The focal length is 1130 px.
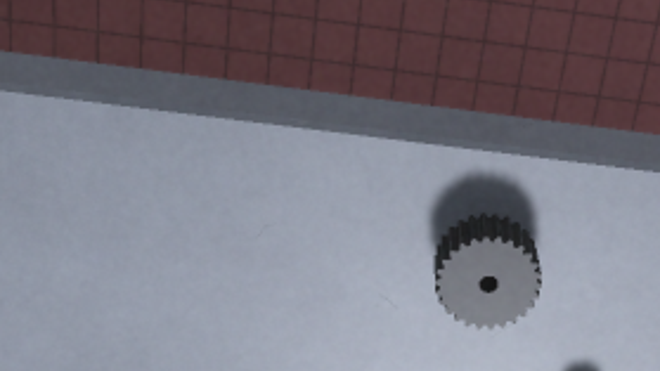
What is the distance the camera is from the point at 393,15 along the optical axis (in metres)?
1.017

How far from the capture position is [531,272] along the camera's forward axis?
1.140 ft

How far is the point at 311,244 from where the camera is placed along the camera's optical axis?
367 millimetres

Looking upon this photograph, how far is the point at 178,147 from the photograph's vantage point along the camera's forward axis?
0.356 meters

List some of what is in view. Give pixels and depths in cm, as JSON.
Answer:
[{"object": "gear", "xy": [488, 272], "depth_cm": 34.8}]

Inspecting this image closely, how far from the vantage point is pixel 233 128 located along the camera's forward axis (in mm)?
352

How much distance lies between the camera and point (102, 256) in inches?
14.72

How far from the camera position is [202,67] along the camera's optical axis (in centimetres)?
105.1

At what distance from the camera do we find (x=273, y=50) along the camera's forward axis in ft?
3.409

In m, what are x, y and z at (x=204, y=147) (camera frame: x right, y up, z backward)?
(-0.038, 0.012, -0.355)
